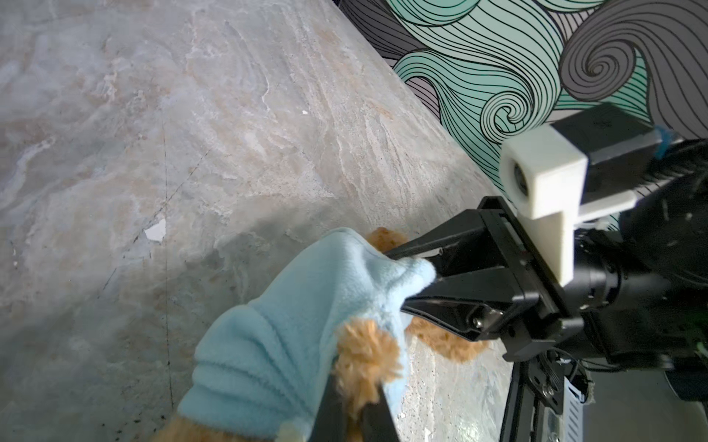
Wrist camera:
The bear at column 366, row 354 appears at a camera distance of 8.4 cm.
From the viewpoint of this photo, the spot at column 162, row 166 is 24.3 cm away.
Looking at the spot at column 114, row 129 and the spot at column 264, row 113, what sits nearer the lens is the spot at column 114, row 129.
